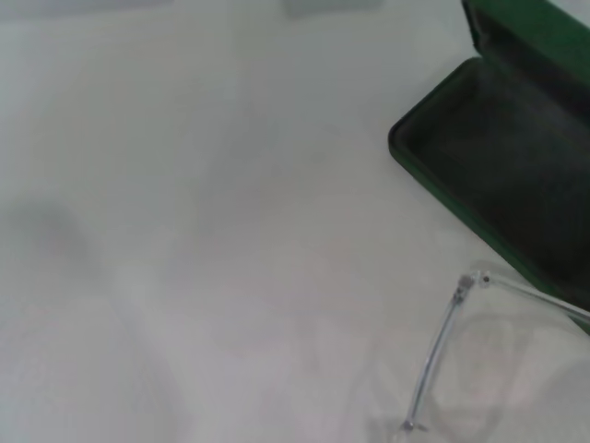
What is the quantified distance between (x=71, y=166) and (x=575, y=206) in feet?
0.912

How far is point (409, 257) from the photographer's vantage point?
0.282m

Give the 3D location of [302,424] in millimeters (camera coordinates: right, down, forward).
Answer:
(1, 95, 267)

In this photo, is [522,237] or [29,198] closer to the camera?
[522,237]

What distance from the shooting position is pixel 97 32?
365mm

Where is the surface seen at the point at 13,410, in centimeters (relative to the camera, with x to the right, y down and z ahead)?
(-15.1, 9.8, 29.5)

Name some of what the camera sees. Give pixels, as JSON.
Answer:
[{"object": "green glasses case", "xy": [498, 180]}, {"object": "clear glasses", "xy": [433, 365]}]

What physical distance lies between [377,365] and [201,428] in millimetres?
91

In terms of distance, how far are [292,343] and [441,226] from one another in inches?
3.77

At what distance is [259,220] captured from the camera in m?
0.304

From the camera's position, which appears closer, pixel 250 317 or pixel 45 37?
pixel 250 317

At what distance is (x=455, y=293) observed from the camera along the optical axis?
0.271 metres

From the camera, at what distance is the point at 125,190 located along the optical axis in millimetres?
324

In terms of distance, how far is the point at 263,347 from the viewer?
0.924 feet

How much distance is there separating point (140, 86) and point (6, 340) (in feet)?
0.541

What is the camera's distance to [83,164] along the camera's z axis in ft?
1.099

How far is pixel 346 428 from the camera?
263 mm
